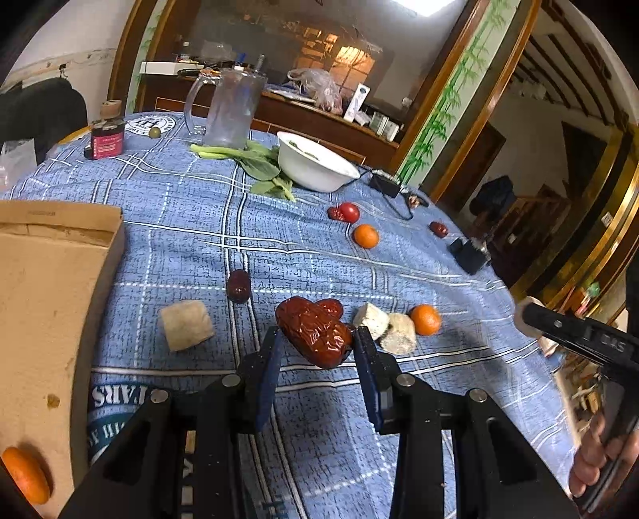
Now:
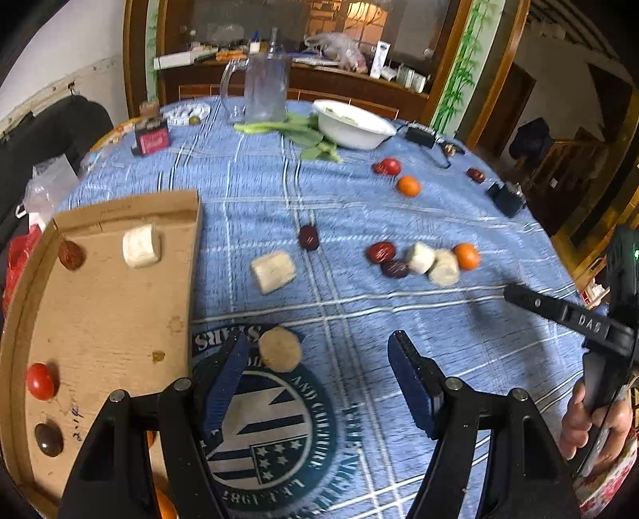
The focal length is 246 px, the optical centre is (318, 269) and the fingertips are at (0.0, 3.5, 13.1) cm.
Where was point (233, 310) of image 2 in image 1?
[136, 365]
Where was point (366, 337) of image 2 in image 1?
[295, 419]
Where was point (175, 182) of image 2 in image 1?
[110, 195]
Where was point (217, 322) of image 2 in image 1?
[117, 376]
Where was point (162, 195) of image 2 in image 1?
[90, 207]
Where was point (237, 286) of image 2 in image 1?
[145, 335]
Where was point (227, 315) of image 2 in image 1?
[129, 369]
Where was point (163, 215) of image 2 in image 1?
[84, 232]
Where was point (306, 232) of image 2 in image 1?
[237, 280]
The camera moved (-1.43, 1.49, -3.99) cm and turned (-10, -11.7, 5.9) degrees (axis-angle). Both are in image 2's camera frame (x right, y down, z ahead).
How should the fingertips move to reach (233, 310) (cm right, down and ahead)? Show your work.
Same point in image 1: (136, 365)
Lens distortion: too large to triangulate
Estimated depth ≈ 18.0 cm
Right of the camera ≈ -6.6 cm
Down from the camera ≈ 3.2 cm
From the fingertips = (right, down, depth) − fingertips = (-6.6, 3.2, 18.0) − (0.0, 3.5, 13.1) = (-6.6, -0.3, 4.9) cm
Is that point where the fingertips would close? no
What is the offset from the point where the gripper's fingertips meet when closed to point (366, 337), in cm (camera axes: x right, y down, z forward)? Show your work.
Same point in image 1: (295, 419)
Lens distortion: too large to triangulate
Estimated depth ≈ 18.6 cm
Right of the camera ≈ 3.7 cm
Down from the camera ≈ 5.4 cm
From the fingertips = (right, down, depth) − fingertips = (3.7, 5.4, 18.6) − (0.0, 3.5, 13.1) = (3.7, 1.9, 5.5) cm
Is that point where the fingertips would close? no
